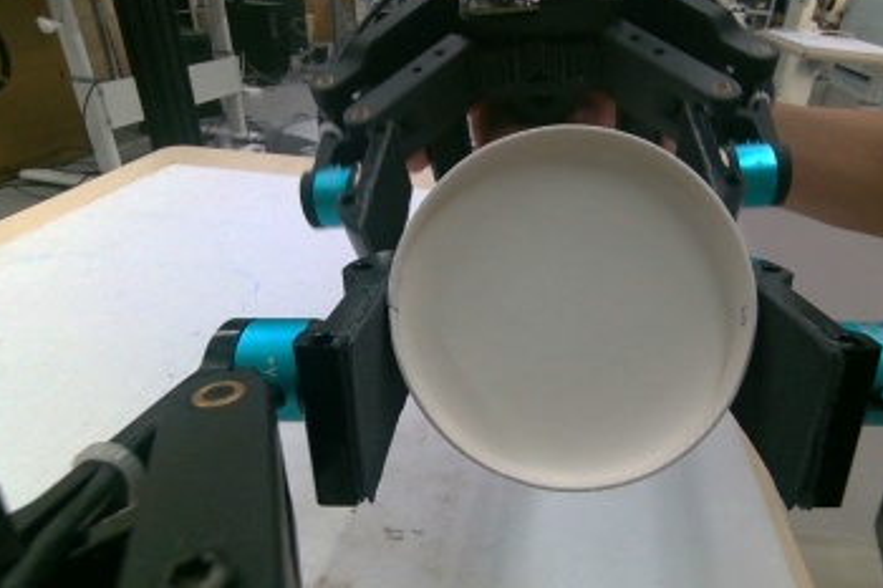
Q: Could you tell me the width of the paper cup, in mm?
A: 54 mm.
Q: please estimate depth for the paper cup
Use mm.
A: 84 mm.
